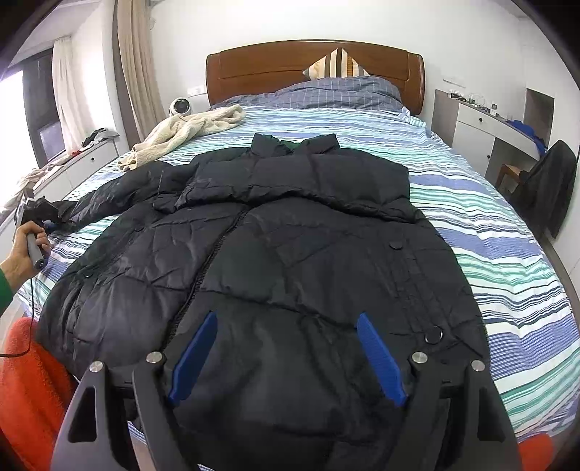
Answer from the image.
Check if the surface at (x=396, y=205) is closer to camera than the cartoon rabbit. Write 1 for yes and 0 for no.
I don't see a cartoon rabbit.
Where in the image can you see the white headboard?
I'd need a view that shows the white headboard, and this one doesn't.
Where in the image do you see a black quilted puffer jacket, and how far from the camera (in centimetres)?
(x=290, y=232), 23.0 centimetres
